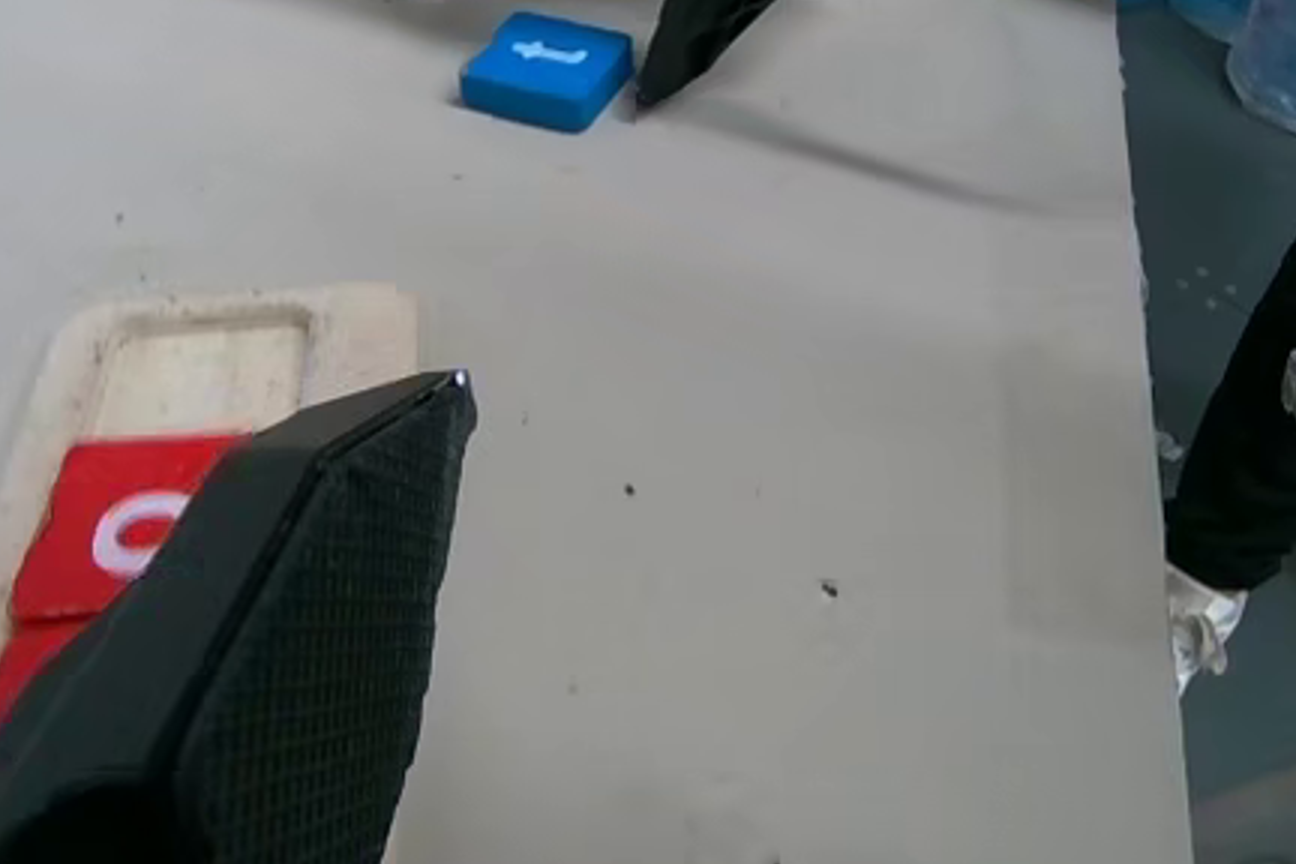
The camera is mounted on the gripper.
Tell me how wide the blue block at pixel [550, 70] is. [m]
The true width of the blue block at pixel [550, 70] is 0.032 m.
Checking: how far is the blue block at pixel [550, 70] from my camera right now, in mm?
The distance between the lens and the blue block at pixel [550, 70] is 262 mm.
